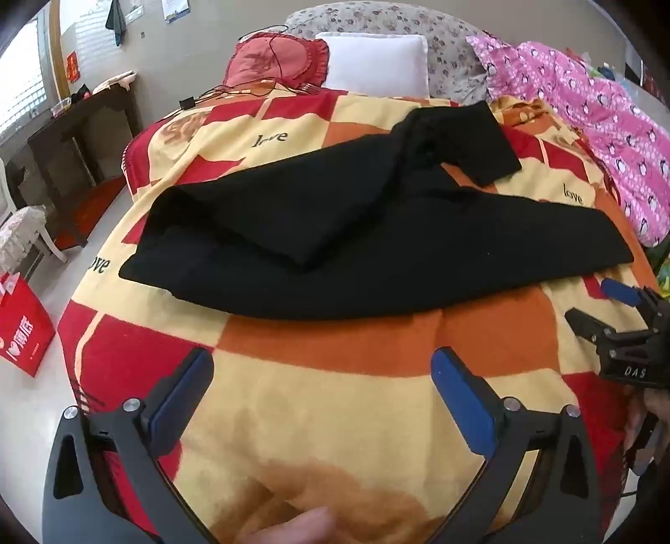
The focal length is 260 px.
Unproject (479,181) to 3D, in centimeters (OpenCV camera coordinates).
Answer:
(18.9, -11.0, 25.4)

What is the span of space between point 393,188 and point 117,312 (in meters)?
0.26

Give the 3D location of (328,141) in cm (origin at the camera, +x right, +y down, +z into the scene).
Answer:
(0.9, -17.4, 30.7)

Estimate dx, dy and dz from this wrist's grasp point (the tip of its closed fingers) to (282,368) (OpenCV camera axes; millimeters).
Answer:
(-22, 18, 6)

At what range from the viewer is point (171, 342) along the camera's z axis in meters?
0.15

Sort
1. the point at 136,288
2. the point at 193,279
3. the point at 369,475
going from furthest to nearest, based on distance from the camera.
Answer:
the point at 136,288
the point at 193,279
the point at 369,475

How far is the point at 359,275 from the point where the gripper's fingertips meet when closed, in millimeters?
52

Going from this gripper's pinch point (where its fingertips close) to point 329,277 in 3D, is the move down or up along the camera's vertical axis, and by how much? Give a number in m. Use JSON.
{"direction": "up", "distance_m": 0.032}

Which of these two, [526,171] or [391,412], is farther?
[526,171]

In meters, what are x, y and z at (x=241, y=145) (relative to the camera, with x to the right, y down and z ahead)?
(-0.109, -0.174, 0.309)

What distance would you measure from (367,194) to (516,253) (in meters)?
0.14

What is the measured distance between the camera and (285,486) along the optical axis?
9.5 cm

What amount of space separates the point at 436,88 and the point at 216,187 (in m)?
0.96

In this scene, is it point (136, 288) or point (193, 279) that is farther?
point (136, 288)

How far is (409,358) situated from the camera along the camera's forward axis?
0.446 ft

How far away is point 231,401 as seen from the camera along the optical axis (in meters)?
0.12

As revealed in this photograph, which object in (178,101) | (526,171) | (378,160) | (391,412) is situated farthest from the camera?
(178,101)

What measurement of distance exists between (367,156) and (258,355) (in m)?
0.21

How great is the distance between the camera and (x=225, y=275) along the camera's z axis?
0.16 meters

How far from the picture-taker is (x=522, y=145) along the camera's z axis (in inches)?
11.27

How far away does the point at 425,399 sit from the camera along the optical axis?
0.12m

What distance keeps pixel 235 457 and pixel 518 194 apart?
380 mm

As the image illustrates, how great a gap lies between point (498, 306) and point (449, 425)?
0.304 ft

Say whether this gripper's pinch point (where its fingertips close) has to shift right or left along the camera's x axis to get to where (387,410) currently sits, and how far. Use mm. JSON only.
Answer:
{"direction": "right", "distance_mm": 35}

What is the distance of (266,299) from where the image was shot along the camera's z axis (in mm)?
153

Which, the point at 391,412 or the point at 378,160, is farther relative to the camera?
the point at 378,160

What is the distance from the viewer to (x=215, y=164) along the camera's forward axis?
292mm
